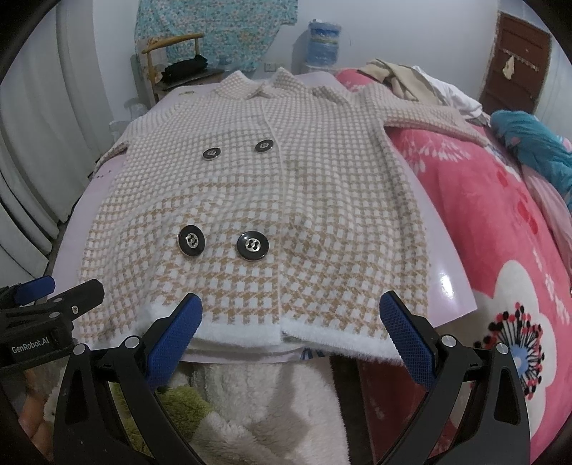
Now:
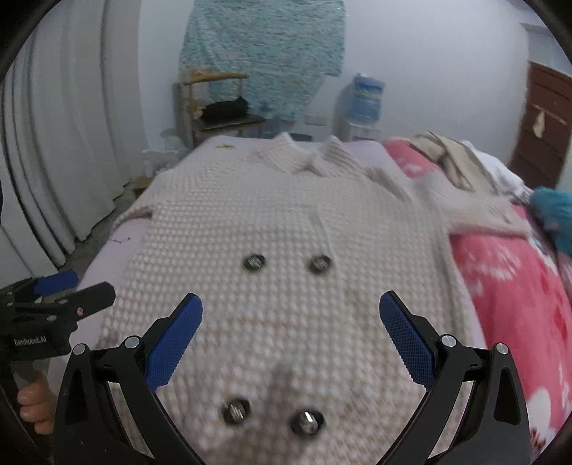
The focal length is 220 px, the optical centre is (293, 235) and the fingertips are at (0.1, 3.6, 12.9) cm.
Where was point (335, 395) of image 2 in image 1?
[275, 220]
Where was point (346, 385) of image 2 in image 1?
[287, 218]
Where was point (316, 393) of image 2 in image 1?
[258, 219]
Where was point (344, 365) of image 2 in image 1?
[285, 204]
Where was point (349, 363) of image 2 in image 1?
[290, 204]
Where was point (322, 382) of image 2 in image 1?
[263, 211]
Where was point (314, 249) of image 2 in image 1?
[260, 138]
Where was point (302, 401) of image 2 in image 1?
[246, 225]
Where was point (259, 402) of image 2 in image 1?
[212, 236]
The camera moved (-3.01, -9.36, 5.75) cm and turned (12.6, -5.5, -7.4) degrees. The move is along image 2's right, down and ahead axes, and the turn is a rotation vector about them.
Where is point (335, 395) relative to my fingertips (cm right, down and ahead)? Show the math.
Match in image 1: (275, 220)
Lens distortion: too large to triangulate
Depth ≈ 13.4 cm
Right of the camera ≈ 3.2 cm
Down from the camera ≈ 12.3 cm
From the fingertips = (right, down, depth) - fingertips = (3.2, 12.3, 13.4) - (0.1, 3.6, 12.9) = (3.1, 8.7, 0.5) cm
Between the fingers? no
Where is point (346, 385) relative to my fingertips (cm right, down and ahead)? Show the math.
Match in image 1: (287, 218)
Lens distortion: too large to triangulate
Depth ≈ 14.2 cm
Right of the camera ≈ 4.2 cm
Down from the camera ≈ 12.0 cm
From the fingertips = (right, down, depth) - fingertips = (4.2, 12.0, 14.2) - (0.1, 3.6, 12.9) = (4.1, 8.4, 1.3) cm
Between the fingers? no
